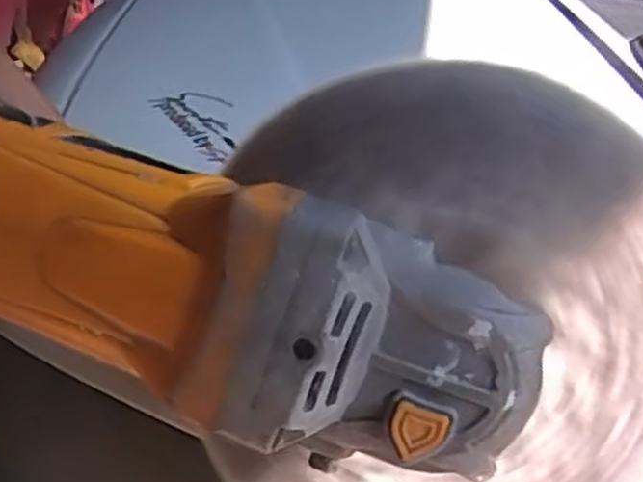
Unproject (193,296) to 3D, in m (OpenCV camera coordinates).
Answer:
(-0.043, 0.018, 0.243)

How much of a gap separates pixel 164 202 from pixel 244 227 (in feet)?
0.110

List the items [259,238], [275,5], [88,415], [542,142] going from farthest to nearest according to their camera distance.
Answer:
[275,5]
[88,415]
[542,142]
[259,238]

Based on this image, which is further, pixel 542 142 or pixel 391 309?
pixel 542 142

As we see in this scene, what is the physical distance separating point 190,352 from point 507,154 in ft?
0.562

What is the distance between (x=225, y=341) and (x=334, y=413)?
47mm

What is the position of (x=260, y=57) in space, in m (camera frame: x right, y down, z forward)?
(-0.115, -0.329, 1.363)

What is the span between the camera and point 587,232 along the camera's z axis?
1.122ft

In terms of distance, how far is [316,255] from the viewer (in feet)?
0.787

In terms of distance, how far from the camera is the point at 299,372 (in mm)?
239

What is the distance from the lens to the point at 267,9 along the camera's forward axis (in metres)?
1.349

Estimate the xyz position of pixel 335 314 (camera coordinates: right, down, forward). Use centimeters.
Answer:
(0.3, 2.3, 23.9)

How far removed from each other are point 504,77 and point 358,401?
16.2cm

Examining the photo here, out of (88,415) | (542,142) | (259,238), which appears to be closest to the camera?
(259,238)

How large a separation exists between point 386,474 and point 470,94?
0.172 metres

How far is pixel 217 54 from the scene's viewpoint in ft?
4.598

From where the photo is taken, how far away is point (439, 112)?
0.348 m

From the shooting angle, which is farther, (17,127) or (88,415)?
(88,415)

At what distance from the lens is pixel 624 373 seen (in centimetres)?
35.0

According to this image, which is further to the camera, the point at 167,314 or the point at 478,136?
the point at 478,136

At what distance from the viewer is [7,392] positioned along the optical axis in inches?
17.43

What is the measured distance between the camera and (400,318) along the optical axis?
0.262m
